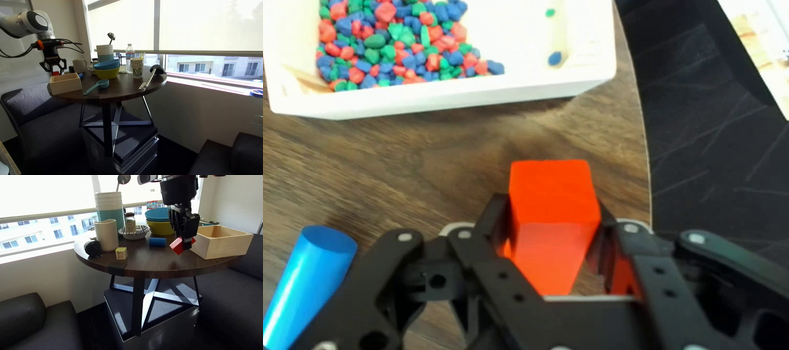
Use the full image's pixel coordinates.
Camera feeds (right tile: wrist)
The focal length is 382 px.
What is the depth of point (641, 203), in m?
0.205
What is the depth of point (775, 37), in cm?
43.3
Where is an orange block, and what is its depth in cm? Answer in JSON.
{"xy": [554, 194], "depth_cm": 14.4}
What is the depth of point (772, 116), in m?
1.192
